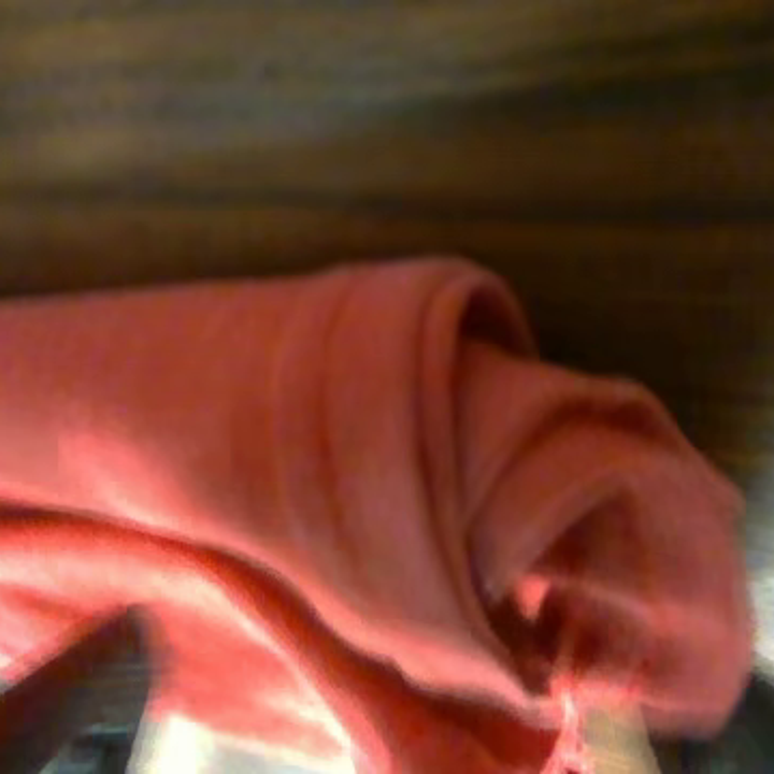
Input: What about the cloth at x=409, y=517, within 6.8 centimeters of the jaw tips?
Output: Yep
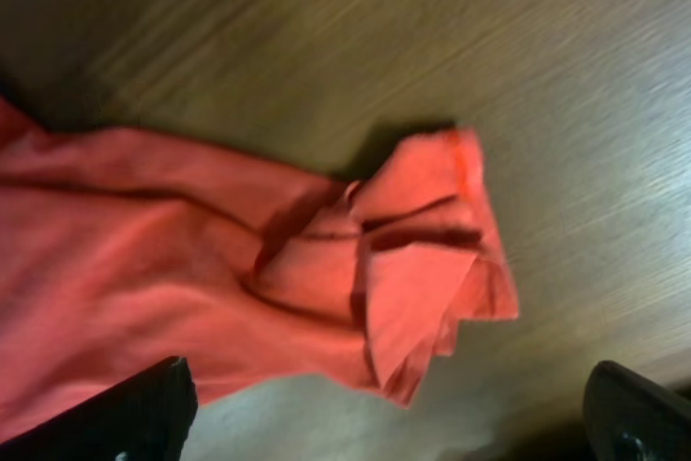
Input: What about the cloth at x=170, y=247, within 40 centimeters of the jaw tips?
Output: Yep
